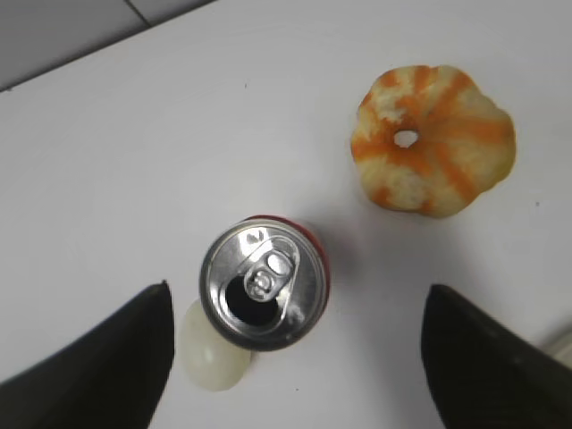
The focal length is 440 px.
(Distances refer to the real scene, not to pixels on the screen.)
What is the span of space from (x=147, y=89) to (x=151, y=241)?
11.9 centimetres

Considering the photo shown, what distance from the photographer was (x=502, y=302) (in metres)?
0.308

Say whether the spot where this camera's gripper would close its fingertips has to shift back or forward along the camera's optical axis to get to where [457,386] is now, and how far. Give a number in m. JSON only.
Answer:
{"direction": "back", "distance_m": 0.022}

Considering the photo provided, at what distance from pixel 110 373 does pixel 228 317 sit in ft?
0.333

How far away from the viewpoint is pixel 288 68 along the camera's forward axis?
338 millimetres

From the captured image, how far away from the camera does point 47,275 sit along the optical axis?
1.108 feet

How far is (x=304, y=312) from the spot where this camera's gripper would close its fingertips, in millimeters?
65

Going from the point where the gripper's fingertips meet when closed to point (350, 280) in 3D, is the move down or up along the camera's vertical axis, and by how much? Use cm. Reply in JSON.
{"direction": "down", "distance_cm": 2.7}

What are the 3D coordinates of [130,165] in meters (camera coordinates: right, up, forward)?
(-0.120, 0.026, 0.341)

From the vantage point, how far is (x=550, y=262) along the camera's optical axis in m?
0.308

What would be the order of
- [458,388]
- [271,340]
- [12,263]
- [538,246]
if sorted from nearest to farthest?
[458,388] < [271,340] < [538,246] < [12,263]

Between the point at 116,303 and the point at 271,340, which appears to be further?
the point at 116,303

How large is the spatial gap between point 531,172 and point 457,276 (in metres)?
0.091

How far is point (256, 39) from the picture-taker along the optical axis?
342 millimetres

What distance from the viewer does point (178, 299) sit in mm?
328

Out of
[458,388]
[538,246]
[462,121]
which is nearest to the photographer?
[458,388]

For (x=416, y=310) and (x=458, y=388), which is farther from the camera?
(x=416, y=310)

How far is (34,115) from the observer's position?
0.350 meters

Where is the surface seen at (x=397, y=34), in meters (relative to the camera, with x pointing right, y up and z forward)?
(0.084, 0.125, 0.333)

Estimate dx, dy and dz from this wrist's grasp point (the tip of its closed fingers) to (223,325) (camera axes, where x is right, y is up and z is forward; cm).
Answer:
(-2.8, -2.1, 6.3)

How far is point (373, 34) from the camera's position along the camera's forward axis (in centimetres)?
33.5

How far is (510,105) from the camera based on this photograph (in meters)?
0.320

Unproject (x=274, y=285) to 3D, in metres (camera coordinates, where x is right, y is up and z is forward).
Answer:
(-0.005, -0.036, 0.185)

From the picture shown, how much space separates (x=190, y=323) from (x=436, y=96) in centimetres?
22.2

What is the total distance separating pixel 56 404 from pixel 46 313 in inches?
12.21

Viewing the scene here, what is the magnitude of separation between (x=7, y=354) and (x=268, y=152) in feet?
0.818

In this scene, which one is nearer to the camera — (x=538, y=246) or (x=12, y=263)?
(x=538, y=246)
